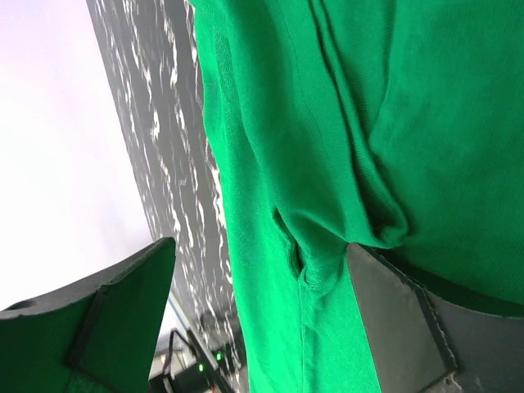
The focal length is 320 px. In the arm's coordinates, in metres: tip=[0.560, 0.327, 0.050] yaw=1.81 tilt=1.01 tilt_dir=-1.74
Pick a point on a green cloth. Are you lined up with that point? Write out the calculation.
Green cloth: at (364, 120)
Spot straight below the gripper: (290, 229)
Offset right in the image ≈ 0.026 m
Offset up in the image ≈ 0.059 m
Image right, in the arm's axes = (cos(yaw), sin(yaw)) = (cos(1.81), sin(1.81)) = (-0.237, 0.972)
Image up, in the arm's axes = (-sin(yaw), cos(yaw)) = (-0.972, -0.237)
Move = offset right * image right + offset up * image up = 0.026 * (-0.237, 0.972) + 0.059 * (-0.972, -0.237) = (-0.064, 0.011) m
Target = tip + move = (0.560, 0.327) + (-0.064, 0.011) = (0.496, 0.338) m
Length of the move = sqrt((-0.064)^2 + 0.011^2) = 0.065 m
Lined up (within 0.02 m)? 0.065 >= 0.02, so no
